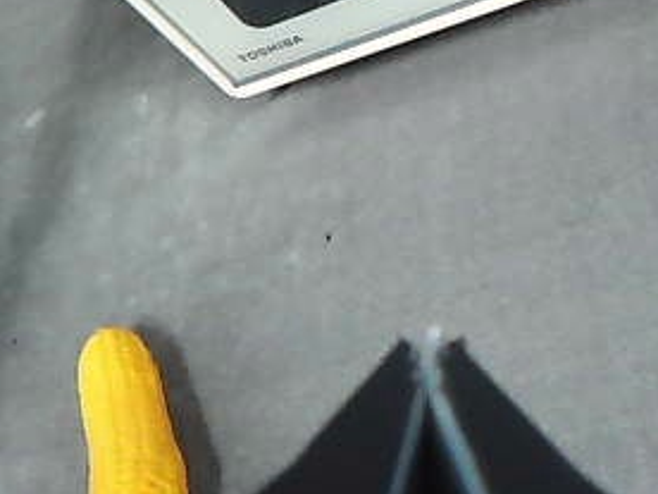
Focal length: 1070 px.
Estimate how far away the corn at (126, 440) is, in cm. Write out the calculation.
Real size: about 4.1 cm
Endpoints: (88, 444), (173, 437)
Size in pixels = sqrt((173 - 88)^2 + (444 - 437)^2) = 85 px
Depth = focal length * real size / size in pixels = 1070 * 4.1 / 85 = 51.6 cm
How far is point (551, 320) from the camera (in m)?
0.498
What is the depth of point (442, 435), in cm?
10.6
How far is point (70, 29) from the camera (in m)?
0.783
